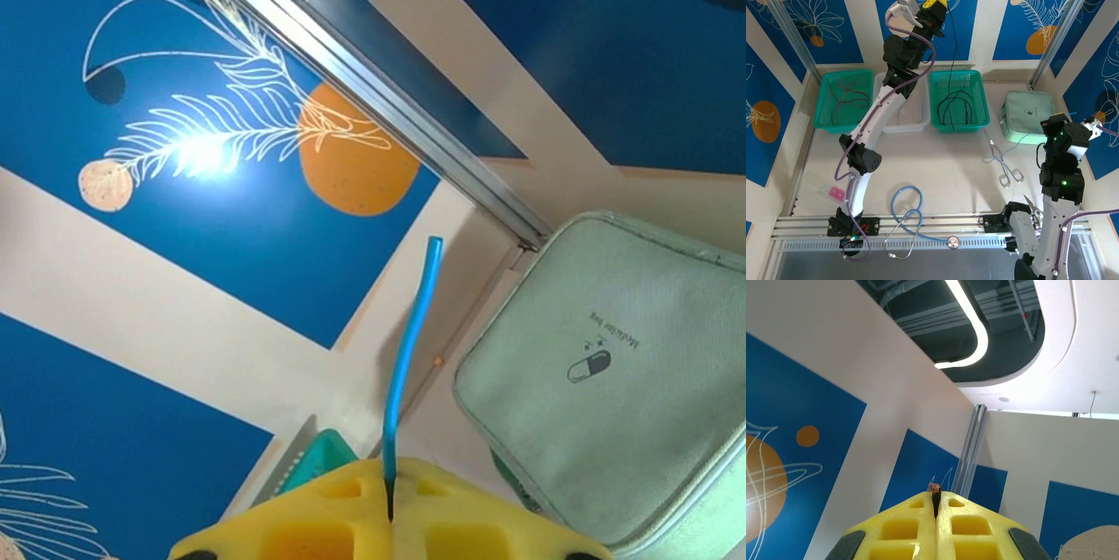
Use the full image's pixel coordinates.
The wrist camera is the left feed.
What's the camera depth reading for the spot at pixel (579, 296)?
About 19.0 in.
From this vantage point, how far off is the spot at pixel (725, 444)?
About 13.1 in.
Depth of the spot at pixel (338, 550) from the viewer?
About 2.8 in.
Tell me how far into the scene the spot at pixel (199, 317) sits, measured from the camera.
About 24.6 in.
Can you tell if the spot at pixel (116, 147) is closer to the camera than the spot at pixel (331, 406)? Reply YES or NO.
YES.
How much is the distance from the spot at pixel (465, 92) to the spot at pixel (331, 406)?
About 16.1 in.
the depth at the spot at pixel (465, 92)?
About 20.7 in.
